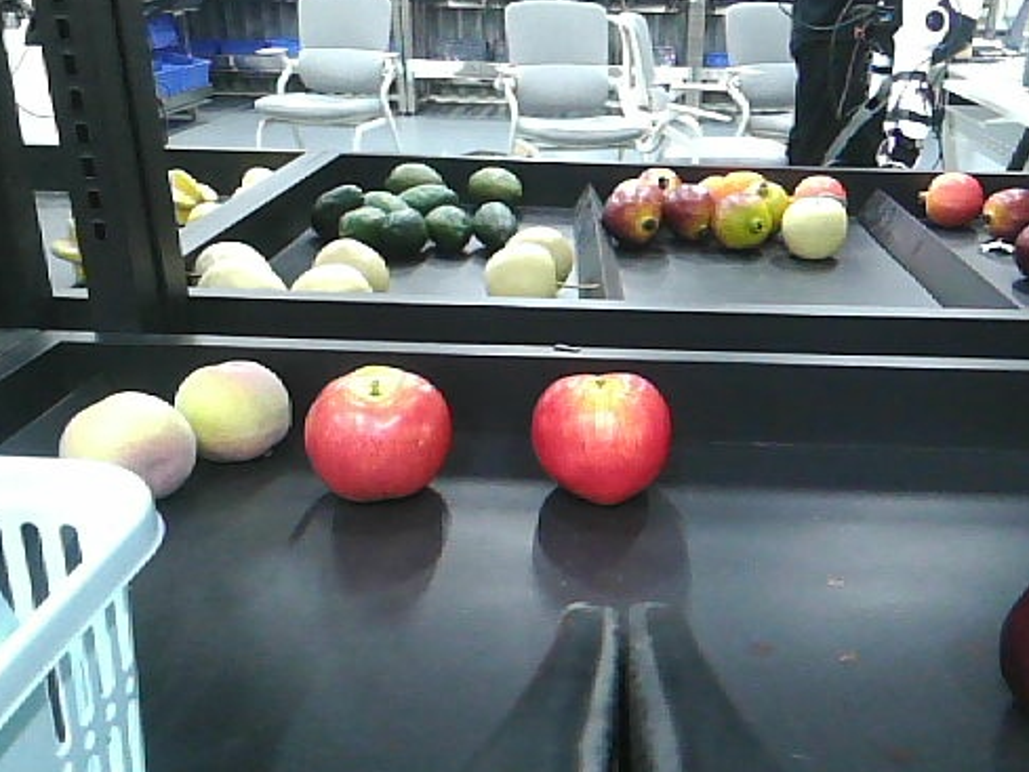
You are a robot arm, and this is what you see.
Would the dark apple at column 598, row 423 go between two walls 20 cm apart? (yes/no)
Answer:
yes
Which is nearer to us in this shot, the basket at column 51, row 539 or the dark apple at column 598, row 423?
Answer:
basket
